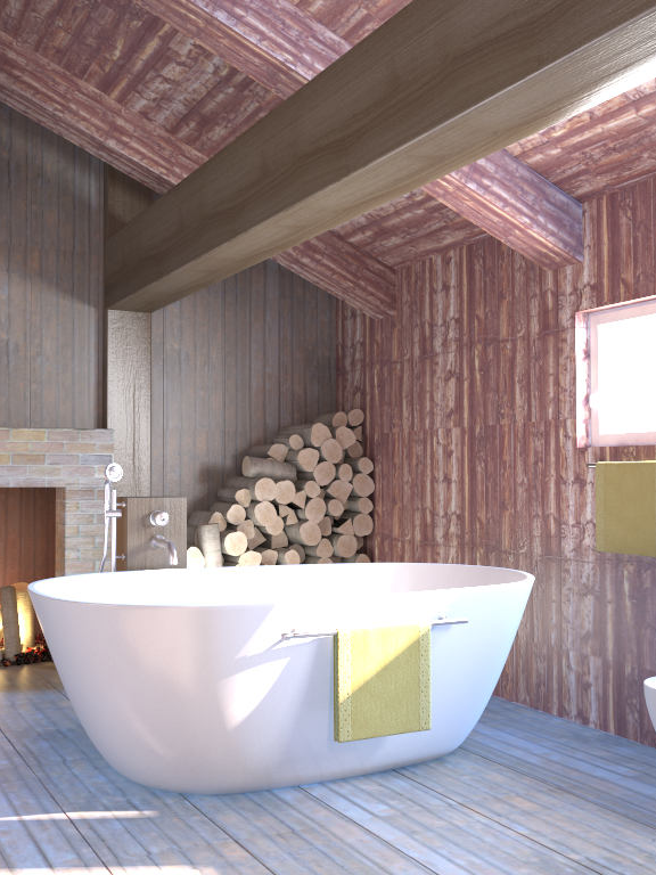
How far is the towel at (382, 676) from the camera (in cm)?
329.5
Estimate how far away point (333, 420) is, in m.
6.025
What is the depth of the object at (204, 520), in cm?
573.4
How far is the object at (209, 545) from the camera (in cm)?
551.1
